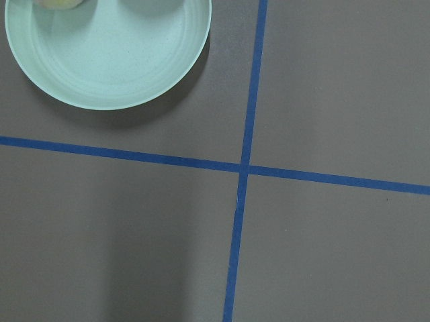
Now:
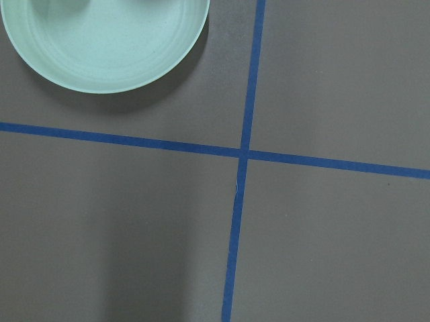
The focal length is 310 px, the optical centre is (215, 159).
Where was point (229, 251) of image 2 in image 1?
[229, 266]
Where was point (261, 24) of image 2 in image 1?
[261, 41]
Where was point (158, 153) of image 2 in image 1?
[160, 168]
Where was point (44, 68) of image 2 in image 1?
[47, 84]
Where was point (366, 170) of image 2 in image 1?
[365, 186]
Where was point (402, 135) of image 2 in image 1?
[401, 151]
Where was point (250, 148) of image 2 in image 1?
[250, 163]
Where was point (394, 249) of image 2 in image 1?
[393, 265]
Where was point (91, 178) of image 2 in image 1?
[93, 193]
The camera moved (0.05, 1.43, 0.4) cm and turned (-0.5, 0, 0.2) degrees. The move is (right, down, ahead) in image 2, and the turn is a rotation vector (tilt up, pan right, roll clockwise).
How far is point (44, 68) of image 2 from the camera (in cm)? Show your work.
Match in image 1: (47, 84)
Lens distortion: small
Corrected for the turn = (47, 84) rotated by (0.5, 0, -0.2) degrees = (46, 82)
Disparity in y = 82 − 68 = 14 px
Pixels from centre = 82 − 159 = -77 px
Depth = (focal length × move down − pixels from centre × move ahead) ÷ disparity = (310 × 1.43 − (-77) × 0.4) ÷ 14 = (443.3 − (-30.8)) ÷ 14 = 474.1 ÷ 14 = 33.9 cm
